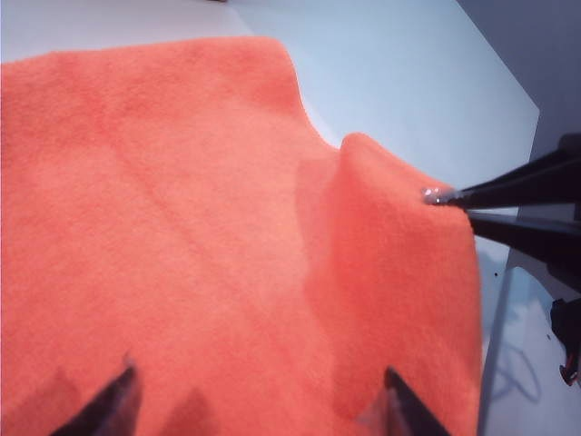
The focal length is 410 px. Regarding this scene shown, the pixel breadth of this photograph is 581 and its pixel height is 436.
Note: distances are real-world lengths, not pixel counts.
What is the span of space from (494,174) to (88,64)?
458mm

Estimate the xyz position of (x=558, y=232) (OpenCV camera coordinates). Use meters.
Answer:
(0.114, 0.006, 0.182)

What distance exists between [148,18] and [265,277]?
173 mm

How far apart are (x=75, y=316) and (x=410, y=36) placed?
1.761 ft

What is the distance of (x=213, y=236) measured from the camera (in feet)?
0.670

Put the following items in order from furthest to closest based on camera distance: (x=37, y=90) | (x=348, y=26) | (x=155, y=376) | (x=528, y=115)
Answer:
(x=528, y=115) → (x=348, y=26) → (x=37, y=90) → (x=155, y=376)

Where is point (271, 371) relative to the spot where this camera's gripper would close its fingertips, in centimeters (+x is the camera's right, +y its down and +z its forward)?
(-0.3, 3.2, 9.6)

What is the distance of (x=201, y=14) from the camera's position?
0.288 m

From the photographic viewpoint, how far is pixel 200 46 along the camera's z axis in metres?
0.246

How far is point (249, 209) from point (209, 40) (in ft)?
0.357

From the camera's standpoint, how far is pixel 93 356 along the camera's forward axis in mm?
148

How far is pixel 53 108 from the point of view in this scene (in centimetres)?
18.1

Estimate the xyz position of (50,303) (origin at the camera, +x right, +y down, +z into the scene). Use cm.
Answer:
(-8.8, 3.0, 14.7)

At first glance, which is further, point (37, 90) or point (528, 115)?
point (528, 115)

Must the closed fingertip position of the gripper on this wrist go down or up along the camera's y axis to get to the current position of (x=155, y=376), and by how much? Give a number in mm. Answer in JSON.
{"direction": "down", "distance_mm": 22}

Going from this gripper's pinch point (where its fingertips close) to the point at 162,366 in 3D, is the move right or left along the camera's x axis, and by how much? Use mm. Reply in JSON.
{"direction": "left", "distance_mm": 43}

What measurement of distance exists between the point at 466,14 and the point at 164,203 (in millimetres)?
865

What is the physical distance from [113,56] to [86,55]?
0.51 inches

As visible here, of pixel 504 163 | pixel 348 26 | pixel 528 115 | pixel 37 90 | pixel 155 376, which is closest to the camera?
pixel 155 376

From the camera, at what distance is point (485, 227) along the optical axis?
19.2cm

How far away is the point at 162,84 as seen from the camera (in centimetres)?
22.2

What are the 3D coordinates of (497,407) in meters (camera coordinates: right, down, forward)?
(0.148, 0.140, 0.309)

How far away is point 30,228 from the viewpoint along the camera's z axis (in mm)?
154

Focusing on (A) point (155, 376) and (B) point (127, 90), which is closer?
(A) point (155, 376)

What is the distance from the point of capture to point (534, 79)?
82.8 cm

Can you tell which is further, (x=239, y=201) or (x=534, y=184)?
(x=239, y=201)

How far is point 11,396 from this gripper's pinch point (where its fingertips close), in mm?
88
